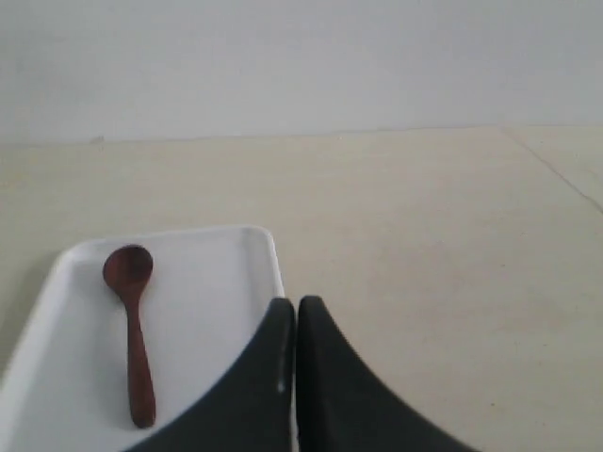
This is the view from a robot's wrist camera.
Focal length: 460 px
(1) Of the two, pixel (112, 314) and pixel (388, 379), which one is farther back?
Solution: Pixel (112, 314), it's more distant.
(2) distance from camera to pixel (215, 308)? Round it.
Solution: Roughly 0.38m.
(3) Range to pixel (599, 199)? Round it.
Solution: It's roughly 0.53m from the lens.
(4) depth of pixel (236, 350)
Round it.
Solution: 0.34m or so.
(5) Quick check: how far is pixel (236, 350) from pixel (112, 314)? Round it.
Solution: Roughly 0.11m.
